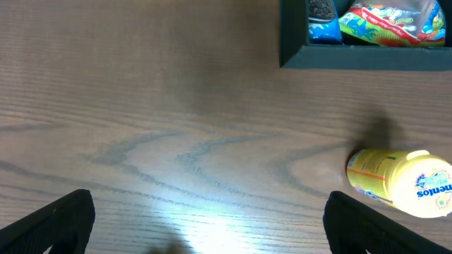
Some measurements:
### Sliding the gummy packet @ column 394, row 17 straight sideways out of the frame, which way is the shorter trip, left or right?
Right

### The container @ column 402, row 177 lands on which side, left or right, if the image is flipped side-to-side?
Left

### Which sits closer to the frame's left border: the blue wrapper or the gummy packet @ column 394, row 17?
The blue wrapper

### Which half of the frame is the worse place to drop a tool that must not touch the blue wrapper, right or left?
Right

